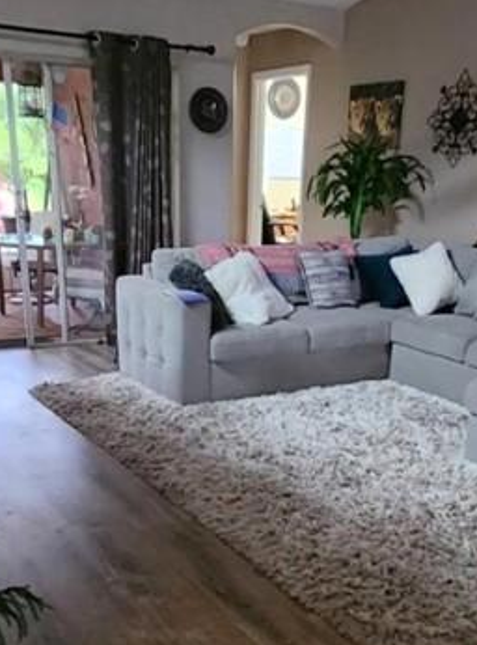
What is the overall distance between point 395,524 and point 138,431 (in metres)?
1.46

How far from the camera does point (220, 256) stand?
435 centimetres

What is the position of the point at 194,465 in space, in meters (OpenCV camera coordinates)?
(-0.20, 0.66, 3.20)

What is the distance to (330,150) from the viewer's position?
21.9 ft

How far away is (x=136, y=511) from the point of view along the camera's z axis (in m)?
2.81

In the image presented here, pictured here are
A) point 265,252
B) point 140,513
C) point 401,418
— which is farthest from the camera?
point 265,252

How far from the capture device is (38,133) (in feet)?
17.0

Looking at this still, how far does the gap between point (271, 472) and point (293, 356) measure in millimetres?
1115

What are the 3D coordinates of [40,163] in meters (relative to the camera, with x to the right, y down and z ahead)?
(-1.51, -1.22, 5.23)

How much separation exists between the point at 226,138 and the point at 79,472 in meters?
3.59

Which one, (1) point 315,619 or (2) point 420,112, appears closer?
(1) point 315,619

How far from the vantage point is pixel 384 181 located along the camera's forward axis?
18.0 feet

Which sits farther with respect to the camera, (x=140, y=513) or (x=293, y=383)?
(x=293, y=383)

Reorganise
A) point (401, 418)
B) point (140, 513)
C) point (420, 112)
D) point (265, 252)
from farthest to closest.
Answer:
point (420, 112) → point (265, 252) → point (401, 418) → point (140, 513)

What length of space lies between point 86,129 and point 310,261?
209 cm

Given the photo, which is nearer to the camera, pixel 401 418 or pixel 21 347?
pixel 401 418

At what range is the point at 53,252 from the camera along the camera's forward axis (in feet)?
19.1

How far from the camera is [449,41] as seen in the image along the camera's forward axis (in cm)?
533

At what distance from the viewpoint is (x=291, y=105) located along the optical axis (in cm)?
791

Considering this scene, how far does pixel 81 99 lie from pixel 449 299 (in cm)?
312

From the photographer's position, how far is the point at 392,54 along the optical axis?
5.83 metres

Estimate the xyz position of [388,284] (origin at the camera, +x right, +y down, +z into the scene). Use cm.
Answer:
(102, -26, 466)

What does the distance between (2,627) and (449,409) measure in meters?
2.70
